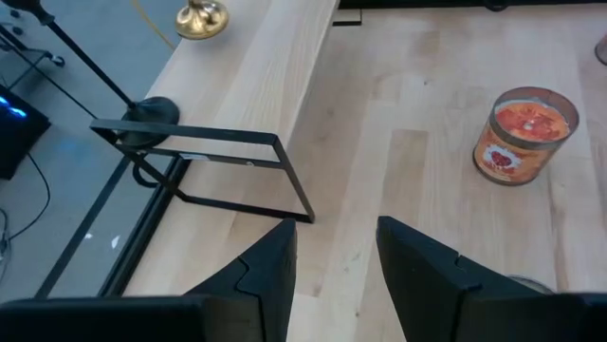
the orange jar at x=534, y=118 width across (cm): 7.5
